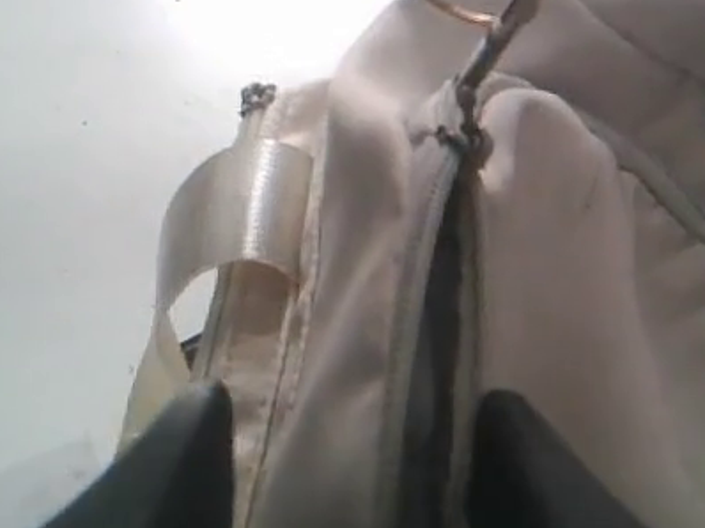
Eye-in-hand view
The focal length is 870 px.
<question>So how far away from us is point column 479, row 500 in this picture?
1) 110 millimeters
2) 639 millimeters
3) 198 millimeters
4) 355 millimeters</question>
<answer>1)</answer>
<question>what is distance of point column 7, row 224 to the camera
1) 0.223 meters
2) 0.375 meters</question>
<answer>2)</answer>
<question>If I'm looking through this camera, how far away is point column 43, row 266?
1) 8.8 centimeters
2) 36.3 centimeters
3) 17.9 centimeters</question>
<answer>2)</answer>
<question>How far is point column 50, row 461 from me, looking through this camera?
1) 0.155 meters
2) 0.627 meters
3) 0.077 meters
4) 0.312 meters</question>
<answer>4)</answer>
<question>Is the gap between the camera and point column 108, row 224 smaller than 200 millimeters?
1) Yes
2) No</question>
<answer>2)</answer>
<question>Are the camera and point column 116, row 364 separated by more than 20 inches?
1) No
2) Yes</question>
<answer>1)</answer>
